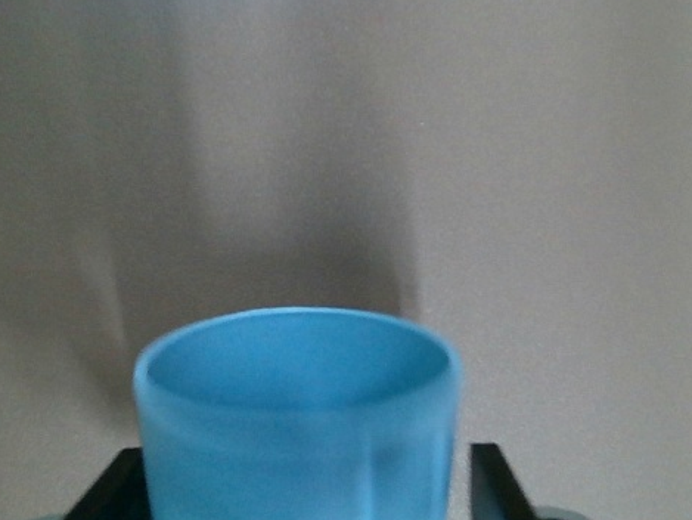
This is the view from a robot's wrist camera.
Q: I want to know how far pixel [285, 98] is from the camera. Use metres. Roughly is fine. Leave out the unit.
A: 0.17
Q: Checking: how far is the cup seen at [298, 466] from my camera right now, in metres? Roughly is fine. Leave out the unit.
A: 0.11
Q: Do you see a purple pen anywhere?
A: no
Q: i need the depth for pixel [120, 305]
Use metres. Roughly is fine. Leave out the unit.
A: 0.16
